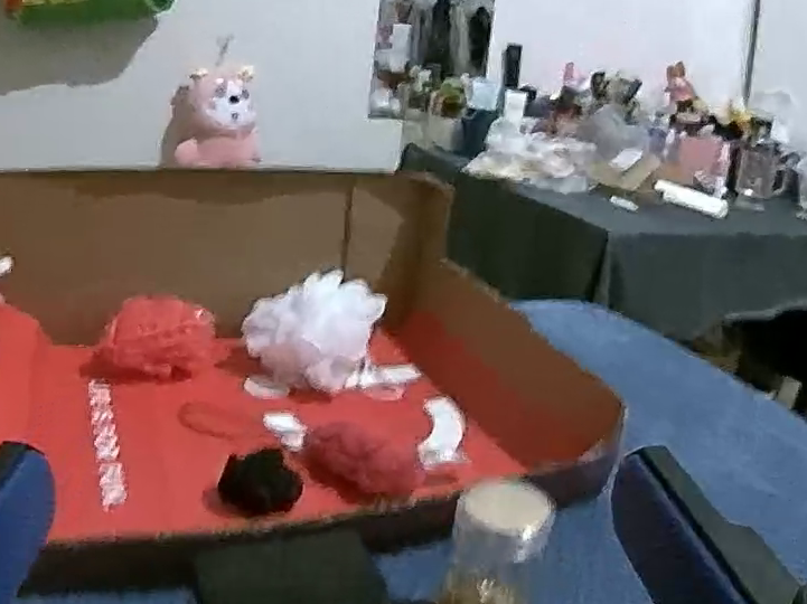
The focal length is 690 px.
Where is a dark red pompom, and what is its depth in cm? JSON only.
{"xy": [362, 454], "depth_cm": 36.8}
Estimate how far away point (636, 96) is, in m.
1.662
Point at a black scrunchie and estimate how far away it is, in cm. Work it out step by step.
Position in the image: (259, 479)
Opposite edges: (218, 495), (300, 473)
Size in the image = √((300 - 218)² + (495 - 473)²) = 85 px
Physical size ≈ 4.5 cm
Depth = focal length · physical size / size in the image = 690 · 4.5 / 85 = 36.5 cm
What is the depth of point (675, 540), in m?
0.084
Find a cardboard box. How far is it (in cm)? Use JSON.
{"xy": [213, 203], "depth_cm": 50.7}
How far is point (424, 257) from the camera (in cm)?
57.4
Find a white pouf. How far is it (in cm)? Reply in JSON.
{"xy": [319, 324], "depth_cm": 46.9}
